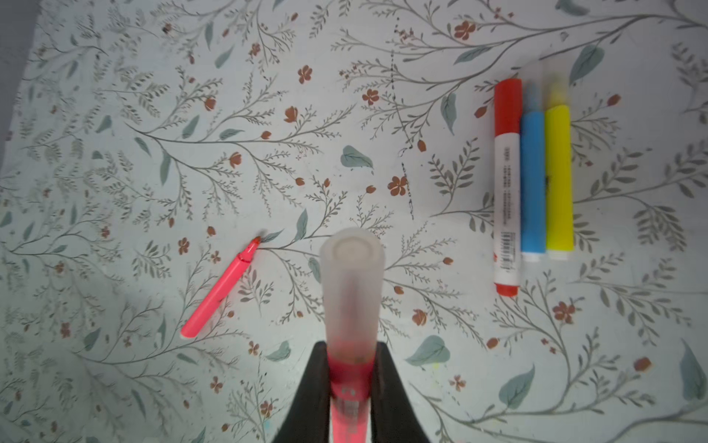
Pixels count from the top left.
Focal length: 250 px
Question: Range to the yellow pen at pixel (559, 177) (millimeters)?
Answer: About 166 mm.

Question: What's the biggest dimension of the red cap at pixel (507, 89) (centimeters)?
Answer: It measures roughly 3.7 cm.

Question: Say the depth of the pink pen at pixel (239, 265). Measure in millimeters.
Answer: Somewhere near 232 mm.

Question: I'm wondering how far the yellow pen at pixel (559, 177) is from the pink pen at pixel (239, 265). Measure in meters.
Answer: Just about 0.262 m.

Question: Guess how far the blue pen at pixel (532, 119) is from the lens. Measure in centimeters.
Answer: Maybe 17.4 cm.

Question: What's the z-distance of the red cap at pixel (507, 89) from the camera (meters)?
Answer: The camera is 0.179 m from the red cap at pixel (507, 89).

